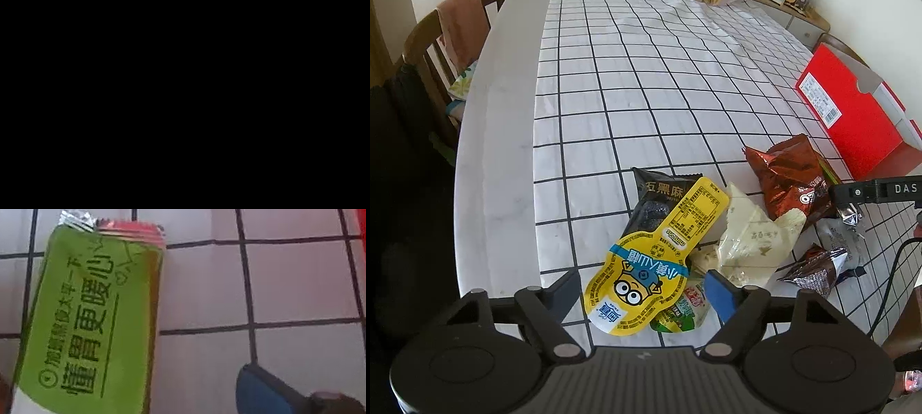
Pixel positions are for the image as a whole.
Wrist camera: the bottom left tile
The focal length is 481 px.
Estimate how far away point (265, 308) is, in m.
0.187
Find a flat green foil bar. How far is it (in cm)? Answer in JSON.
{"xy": [91, 356], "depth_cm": 15.6}
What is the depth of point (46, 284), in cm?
16.5
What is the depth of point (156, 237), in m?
0.190
